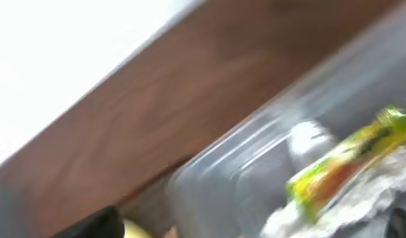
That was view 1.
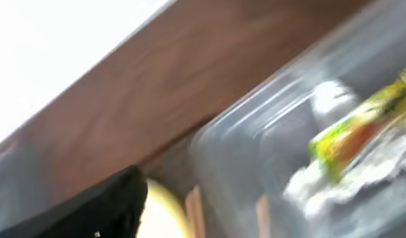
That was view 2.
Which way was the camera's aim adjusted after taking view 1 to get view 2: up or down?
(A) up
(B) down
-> B
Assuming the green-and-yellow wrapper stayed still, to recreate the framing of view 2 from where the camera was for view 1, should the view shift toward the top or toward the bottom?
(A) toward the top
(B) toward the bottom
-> B
